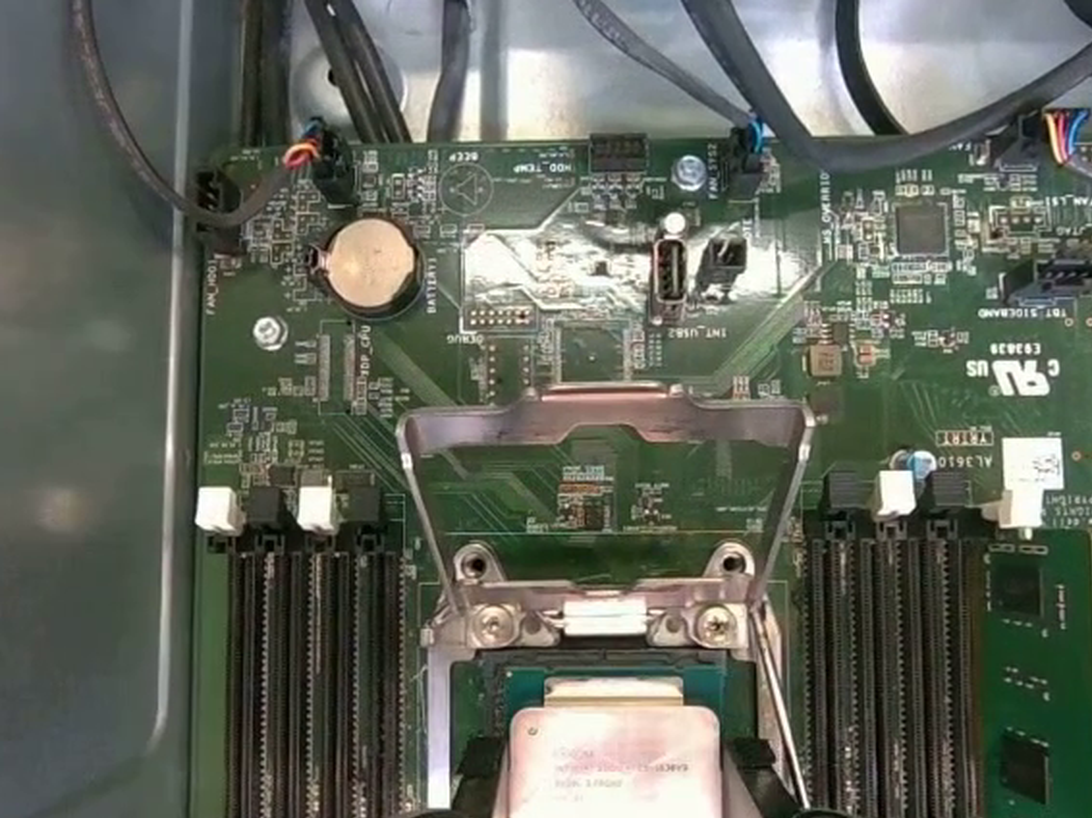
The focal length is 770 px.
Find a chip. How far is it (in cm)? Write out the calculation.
Pixel: (919, 220)
Endpoints: (896, 228), (946, 228)
Size in the image = 946 - 896 = 50 px
Real size ≈ 1.1 cm
Depth = focal length * real size / size in the image = 770 * 1.1 / 50 = 16.9 cm
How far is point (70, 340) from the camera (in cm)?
13.2
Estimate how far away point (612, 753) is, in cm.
15.7
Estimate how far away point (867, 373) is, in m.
0.168
